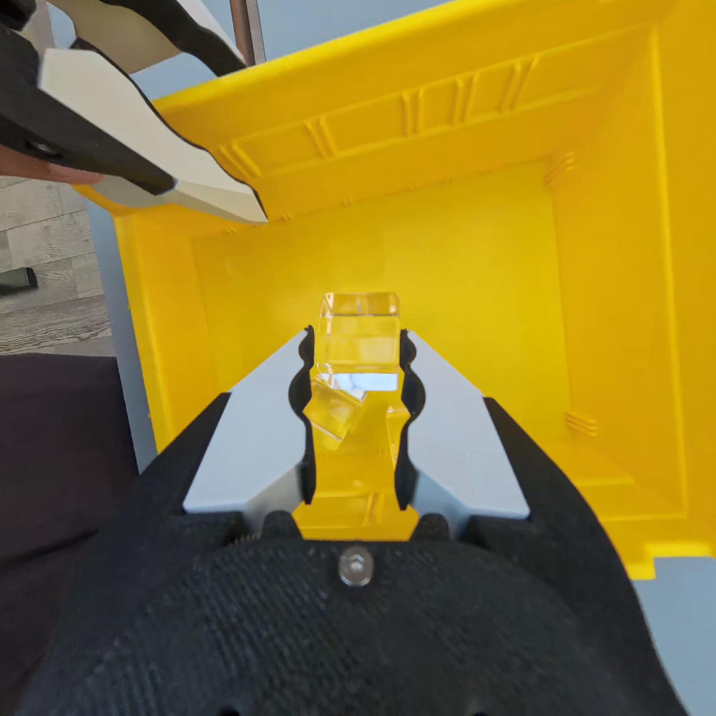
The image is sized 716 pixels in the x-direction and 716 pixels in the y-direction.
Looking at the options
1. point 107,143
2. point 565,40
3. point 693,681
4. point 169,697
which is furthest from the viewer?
point 693,681

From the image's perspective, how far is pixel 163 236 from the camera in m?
0.214

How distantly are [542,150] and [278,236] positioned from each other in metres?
0.181

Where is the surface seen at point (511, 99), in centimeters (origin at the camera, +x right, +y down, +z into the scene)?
(7.2, -12.2, 14.2)

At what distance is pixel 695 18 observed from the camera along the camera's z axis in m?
0.101

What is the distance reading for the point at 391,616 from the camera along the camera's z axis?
0.145 ft

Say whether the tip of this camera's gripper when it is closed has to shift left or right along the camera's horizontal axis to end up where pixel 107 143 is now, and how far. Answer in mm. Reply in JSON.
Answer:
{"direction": "left", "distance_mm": 81}

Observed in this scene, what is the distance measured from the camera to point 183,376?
0.219 m

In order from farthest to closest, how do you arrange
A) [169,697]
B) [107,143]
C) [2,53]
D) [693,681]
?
[693,681]
[107,143]
[2,53]
[169,697]

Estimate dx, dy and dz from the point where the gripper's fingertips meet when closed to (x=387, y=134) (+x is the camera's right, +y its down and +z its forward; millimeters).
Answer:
(15, -102, 3)

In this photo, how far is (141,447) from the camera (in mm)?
268

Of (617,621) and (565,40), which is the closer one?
(617,621)

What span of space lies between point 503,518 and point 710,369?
0.118 metres

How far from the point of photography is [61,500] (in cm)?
23.7

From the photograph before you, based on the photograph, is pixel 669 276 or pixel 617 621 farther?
pixel 669 276

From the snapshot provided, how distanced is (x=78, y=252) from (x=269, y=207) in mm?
1471

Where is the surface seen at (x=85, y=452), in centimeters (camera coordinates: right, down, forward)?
(-23.8, 8.3, 26.2)

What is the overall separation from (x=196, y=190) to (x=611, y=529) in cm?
22.9

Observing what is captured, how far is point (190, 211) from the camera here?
0.653 ft

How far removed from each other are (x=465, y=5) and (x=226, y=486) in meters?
0.170

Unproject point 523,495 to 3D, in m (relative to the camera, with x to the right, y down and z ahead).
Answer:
(0.036, 0.030, 0.065)

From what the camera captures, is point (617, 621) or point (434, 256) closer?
point (617, 621)

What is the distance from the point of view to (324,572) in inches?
1.92

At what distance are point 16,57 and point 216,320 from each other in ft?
0.567

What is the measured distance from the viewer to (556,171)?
7.07 inches

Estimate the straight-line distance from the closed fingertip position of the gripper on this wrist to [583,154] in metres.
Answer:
0.153

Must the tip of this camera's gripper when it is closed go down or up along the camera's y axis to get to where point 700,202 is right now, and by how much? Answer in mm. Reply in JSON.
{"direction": "up", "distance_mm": 41}
